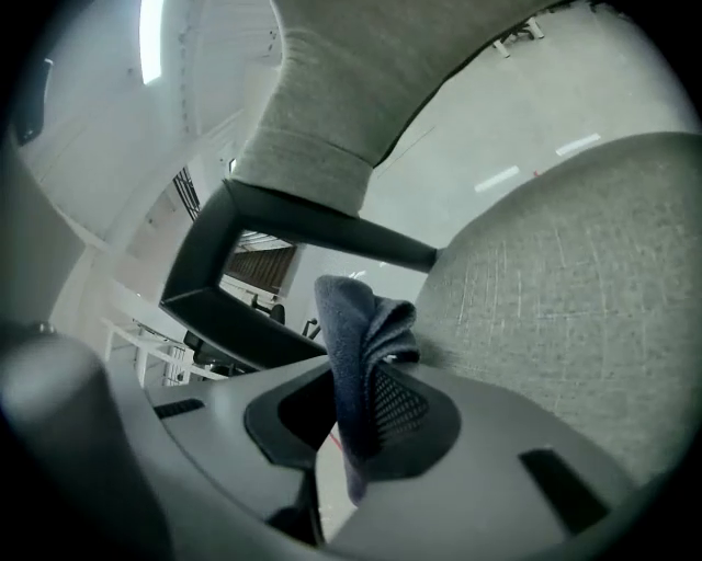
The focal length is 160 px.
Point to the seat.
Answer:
(572, 296)

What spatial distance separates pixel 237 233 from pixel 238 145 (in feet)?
15.660

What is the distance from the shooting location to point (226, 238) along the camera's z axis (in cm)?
10.1

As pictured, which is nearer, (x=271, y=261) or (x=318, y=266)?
(x=318, y=266)

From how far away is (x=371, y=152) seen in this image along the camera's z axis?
0.423 feet

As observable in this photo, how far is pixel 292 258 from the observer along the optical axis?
401.0 cm

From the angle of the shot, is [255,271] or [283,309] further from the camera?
[255,271]

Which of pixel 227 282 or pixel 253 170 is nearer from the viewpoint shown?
pixel 253 170

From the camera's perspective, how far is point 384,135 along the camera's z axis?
124 millimetres

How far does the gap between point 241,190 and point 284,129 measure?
0.056 m

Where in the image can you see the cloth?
(360, 330)

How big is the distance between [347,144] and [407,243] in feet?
0.375

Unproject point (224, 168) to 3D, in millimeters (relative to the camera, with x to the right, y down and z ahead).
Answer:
(-3206, -2584, 2923)

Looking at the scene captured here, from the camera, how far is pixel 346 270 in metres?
1.575

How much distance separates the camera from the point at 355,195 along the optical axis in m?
0.140

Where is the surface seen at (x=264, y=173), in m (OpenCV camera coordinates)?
(-0.069, -0.075, 0.102)

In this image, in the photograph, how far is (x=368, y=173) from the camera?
5.52 inches

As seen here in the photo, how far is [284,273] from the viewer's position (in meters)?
3.832

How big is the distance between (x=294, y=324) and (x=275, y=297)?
1809mm
